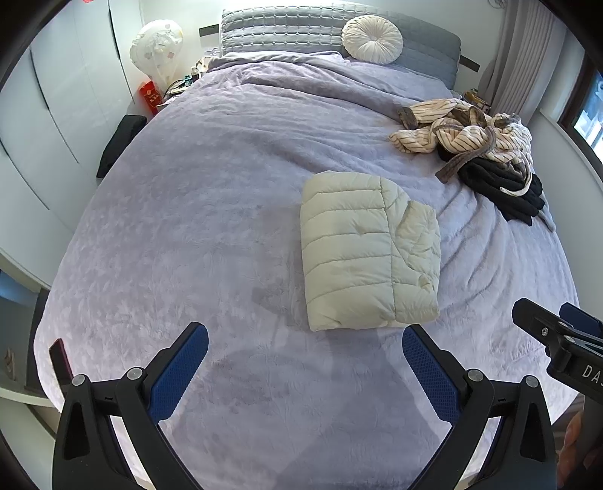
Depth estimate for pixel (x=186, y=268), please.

Approx. 16.1 inches

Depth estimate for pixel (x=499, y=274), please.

Approx. 15.8 inches

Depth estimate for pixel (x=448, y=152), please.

Approx. 22.8 inches

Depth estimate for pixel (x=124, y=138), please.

Approx. 43.2 inches

